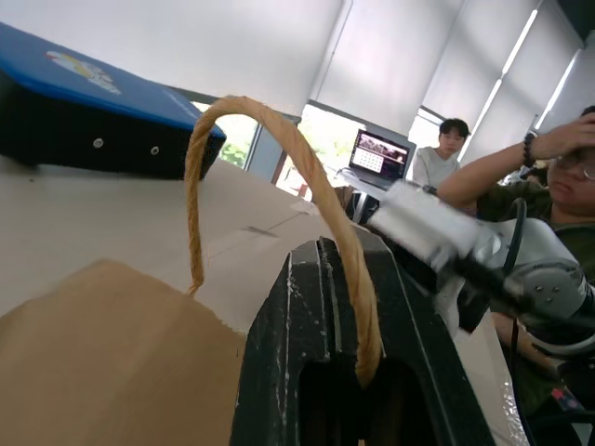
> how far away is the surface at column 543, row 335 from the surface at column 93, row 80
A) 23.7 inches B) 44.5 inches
A) 23.7 inches
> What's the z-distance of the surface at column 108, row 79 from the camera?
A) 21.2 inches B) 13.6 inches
A) 21.2 inches
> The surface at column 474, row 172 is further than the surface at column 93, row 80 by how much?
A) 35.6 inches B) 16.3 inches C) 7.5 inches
B) 16.3 inches
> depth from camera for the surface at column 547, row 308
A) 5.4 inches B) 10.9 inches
B) 10.9 inches
